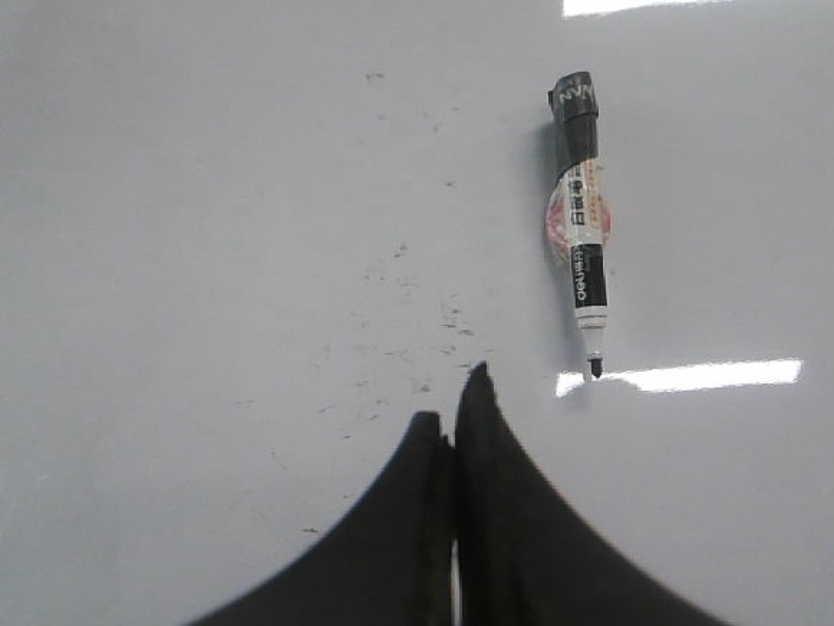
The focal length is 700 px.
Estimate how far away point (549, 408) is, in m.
0.32
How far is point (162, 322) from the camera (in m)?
0.34
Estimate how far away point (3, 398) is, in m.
0.34
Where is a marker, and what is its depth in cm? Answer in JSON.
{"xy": [572, 101], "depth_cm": 31.5}
